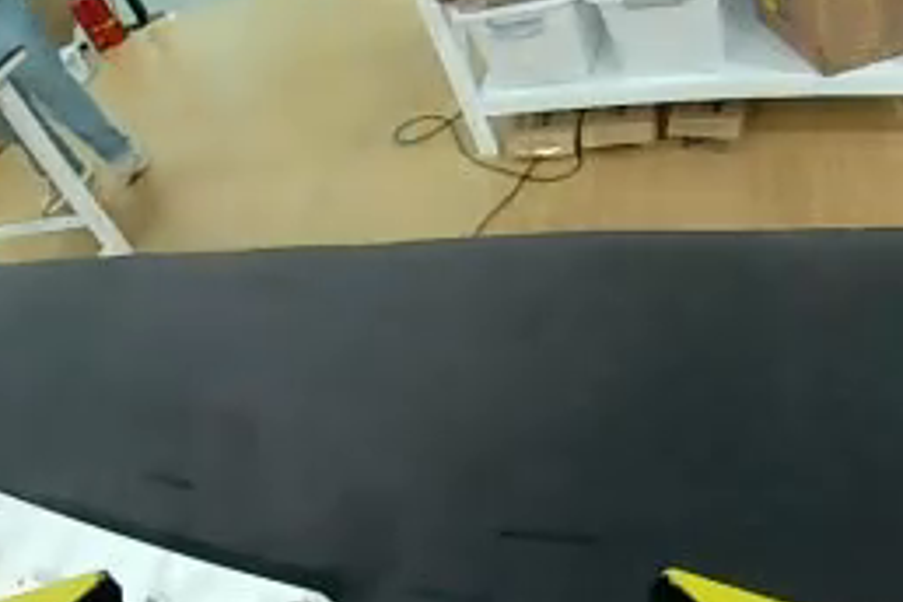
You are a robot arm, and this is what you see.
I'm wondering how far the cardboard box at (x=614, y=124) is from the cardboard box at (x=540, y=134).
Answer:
0.187 m
